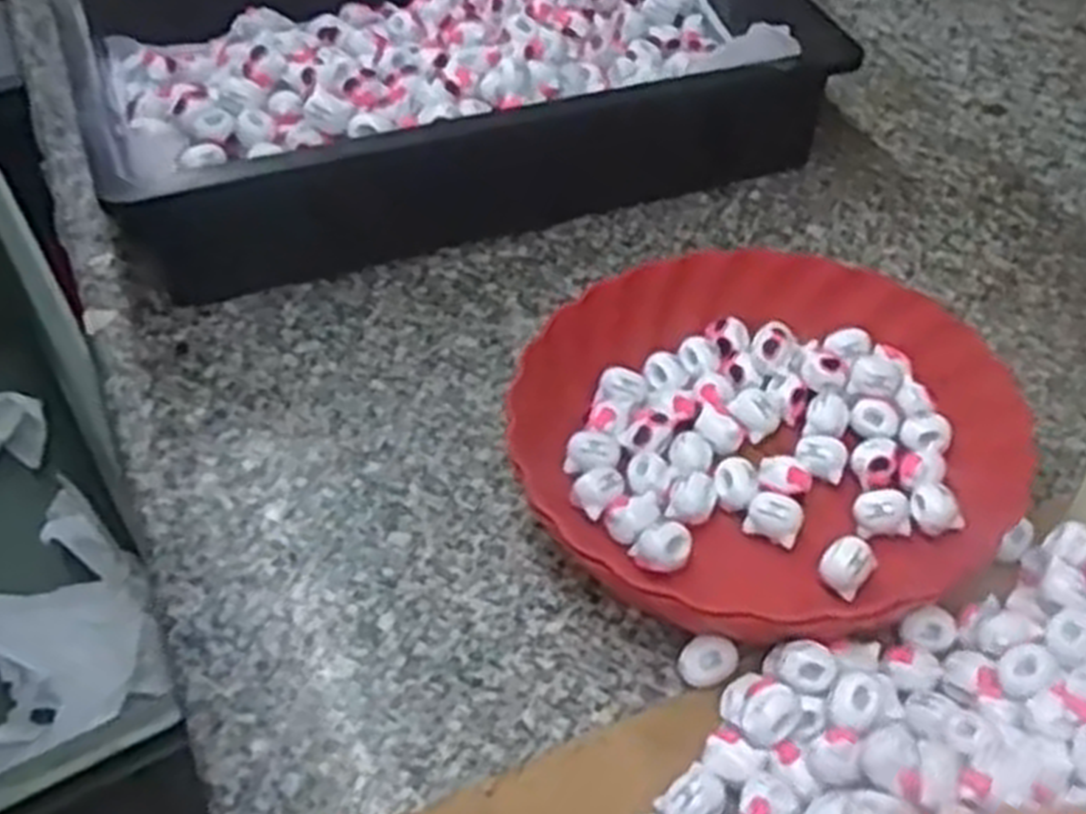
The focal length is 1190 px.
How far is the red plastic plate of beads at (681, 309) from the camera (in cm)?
59.4
